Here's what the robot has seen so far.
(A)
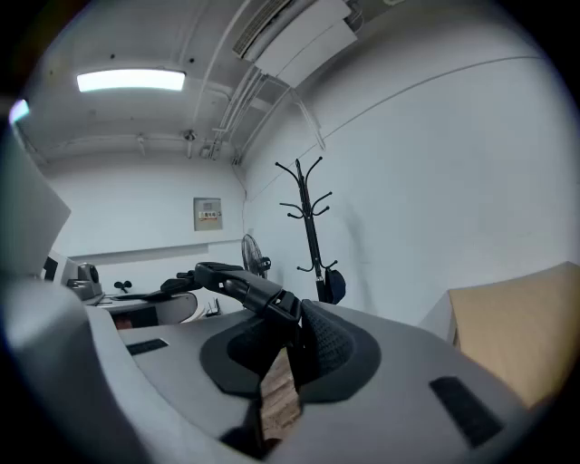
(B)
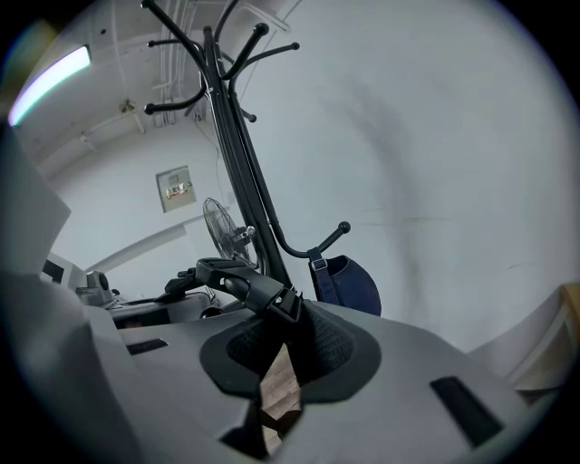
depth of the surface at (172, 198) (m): 1.55
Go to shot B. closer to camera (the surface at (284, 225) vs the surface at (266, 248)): surface at (266, 248)
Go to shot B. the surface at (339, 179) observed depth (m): 0.54
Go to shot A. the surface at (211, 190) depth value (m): 2.35
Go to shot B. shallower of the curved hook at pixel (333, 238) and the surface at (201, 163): curved hook at pixel (333, 238)
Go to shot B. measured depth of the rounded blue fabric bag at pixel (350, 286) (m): 0.20
